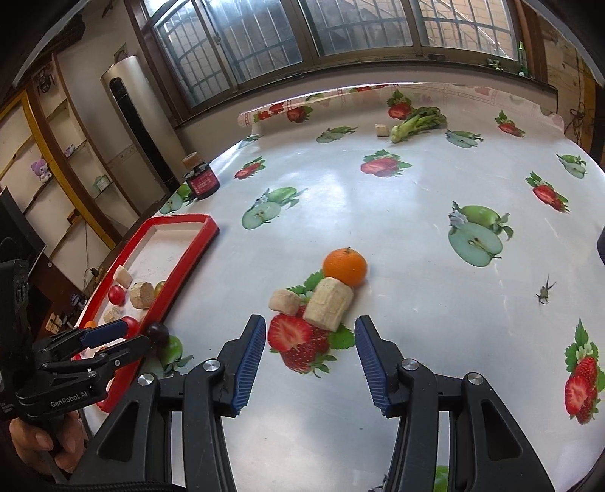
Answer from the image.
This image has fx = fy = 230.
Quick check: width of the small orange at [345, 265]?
Approximately 1.4 inches

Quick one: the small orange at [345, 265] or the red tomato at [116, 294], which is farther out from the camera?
The red tomato

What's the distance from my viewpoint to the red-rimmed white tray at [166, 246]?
Approximately 13.1 inches

